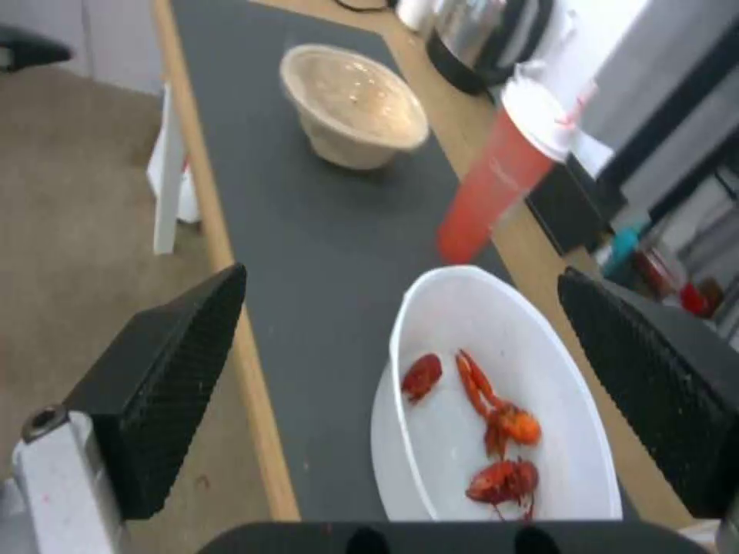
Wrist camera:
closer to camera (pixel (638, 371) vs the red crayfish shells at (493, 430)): pixel (638, 371)
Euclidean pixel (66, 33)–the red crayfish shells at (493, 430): 164.0 centimeters
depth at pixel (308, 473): 32.0 centimeters
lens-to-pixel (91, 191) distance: 120.0 centimeters
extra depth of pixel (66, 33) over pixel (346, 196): 77.7 centimeters
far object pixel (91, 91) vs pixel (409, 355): pixel (91, 91)
